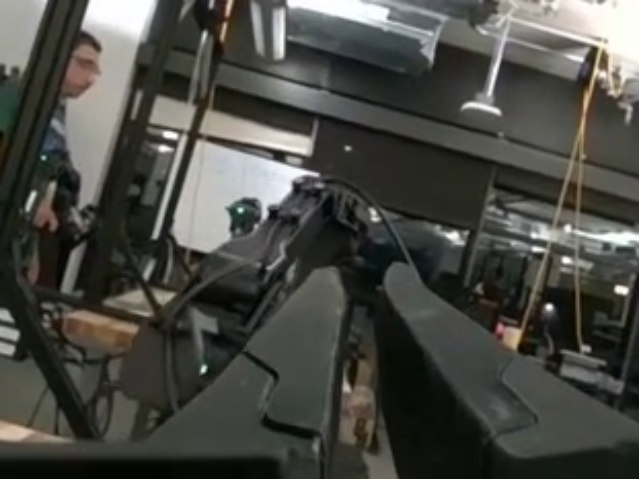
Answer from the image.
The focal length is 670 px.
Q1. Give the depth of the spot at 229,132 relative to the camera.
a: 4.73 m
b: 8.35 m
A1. a

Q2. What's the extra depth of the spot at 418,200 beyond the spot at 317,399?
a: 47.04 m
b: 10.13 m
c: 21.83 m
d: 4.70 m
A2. d

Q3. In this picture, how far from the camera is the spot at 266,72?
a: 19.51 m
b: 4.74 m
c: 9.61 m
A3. b

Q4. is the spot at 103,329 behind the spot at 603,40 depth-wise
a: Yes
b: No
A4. b

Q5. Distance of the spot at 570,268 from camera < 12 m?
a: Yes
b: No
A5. a

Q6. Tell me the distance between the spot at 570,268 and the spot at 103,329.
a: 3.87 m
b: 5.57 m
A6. a

